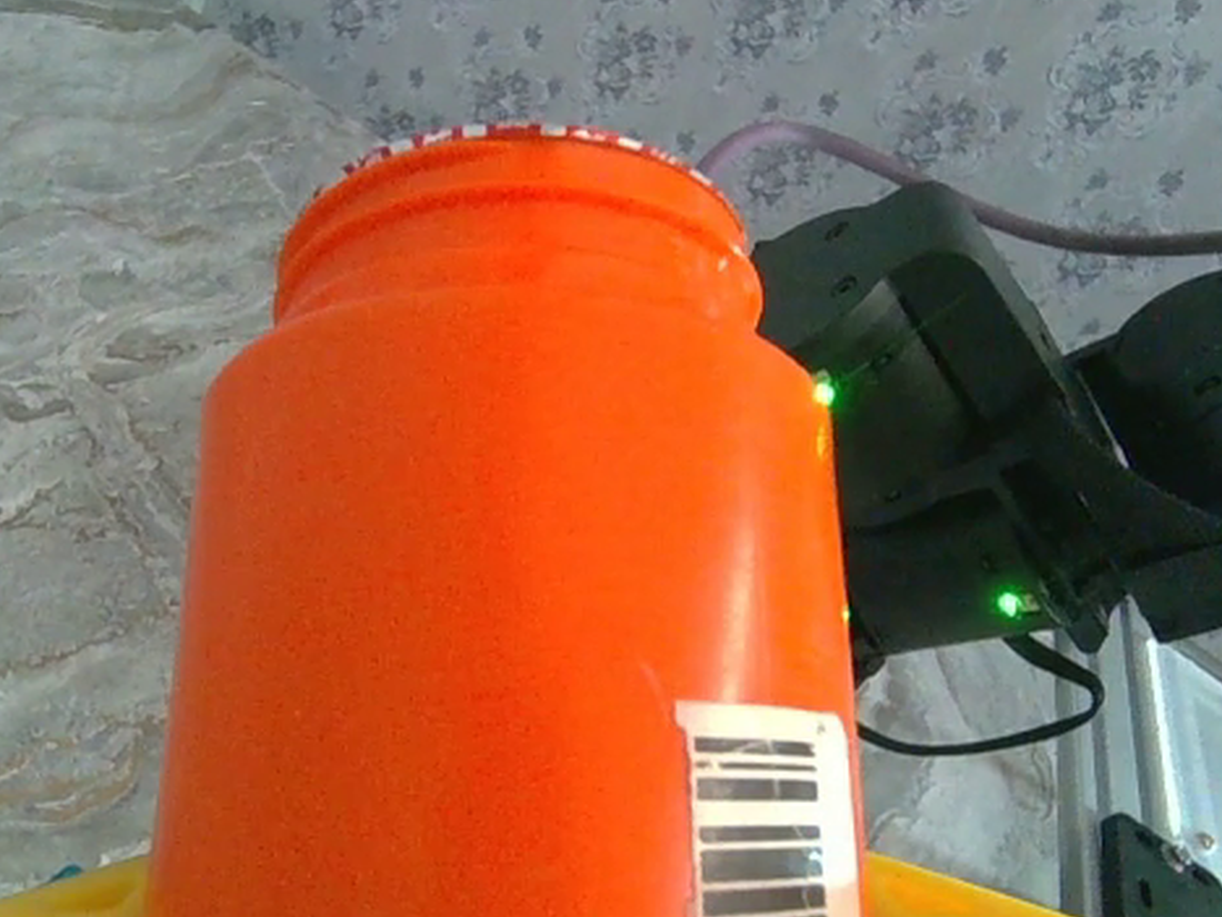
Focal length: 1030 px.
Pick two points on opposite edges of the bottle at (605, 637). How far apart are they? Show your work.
Actual size ≈ 4.6 cm
Edges: (181, 637), (847, 637)
Size in the image = 847 - 181 = 666 px
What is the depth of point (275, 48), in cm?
70.7
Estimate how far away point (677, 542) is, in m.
0.063
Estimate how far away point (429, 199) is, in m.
0.075
